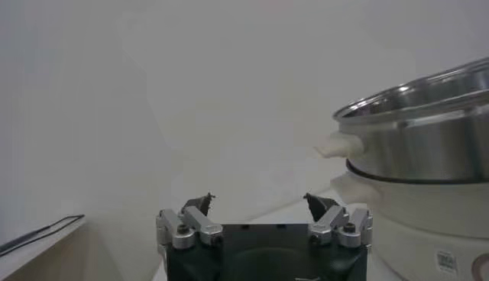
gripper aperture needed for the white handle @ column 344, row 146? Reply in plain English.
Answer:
Somewhere near 4.7 cm.
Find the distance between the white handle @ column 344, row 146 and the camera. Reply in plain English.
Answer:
I'd say 29.6 cm.
